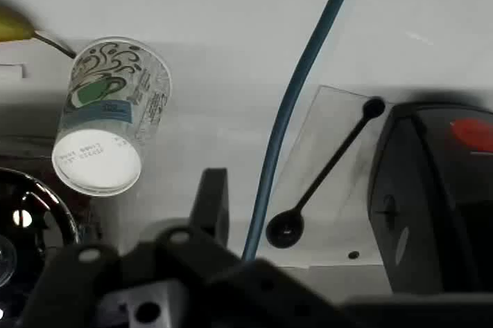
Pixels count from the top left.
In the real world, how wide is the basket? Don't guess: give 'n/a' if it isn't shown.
n/a
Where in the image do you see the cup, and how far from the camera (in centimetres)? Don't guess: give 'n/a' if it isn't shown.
(x=114, y=95), 36.8 cm
